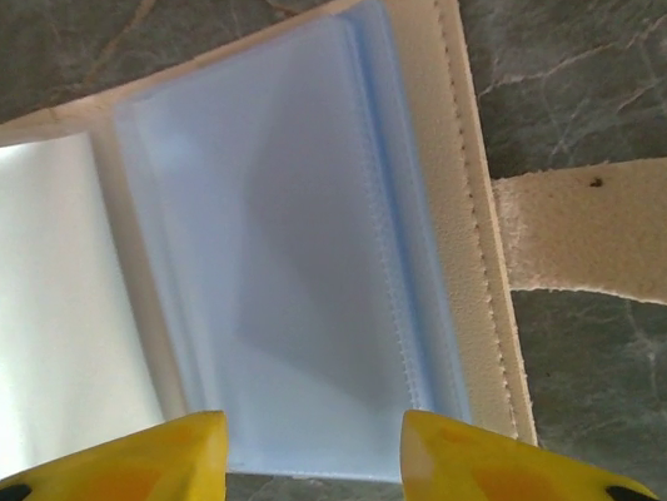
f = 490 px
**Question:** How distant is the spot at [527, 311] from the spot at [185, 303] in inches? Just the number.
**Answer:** 3.2

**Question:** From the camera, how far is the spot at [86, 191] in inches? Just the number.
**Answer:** 4.9

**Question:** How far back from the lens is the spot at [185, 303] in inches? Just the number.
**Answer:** 5.0

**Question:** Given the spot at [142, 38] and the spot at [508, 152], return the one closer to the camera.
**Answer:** spot at [508, 152]

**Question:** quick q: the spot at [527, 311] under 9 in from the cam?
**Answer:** Yes.

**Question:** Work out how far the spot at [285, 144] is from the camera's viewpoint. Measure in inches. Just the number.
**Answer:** 4.3

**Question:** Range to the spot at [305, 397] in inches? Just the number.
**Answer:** 4.7

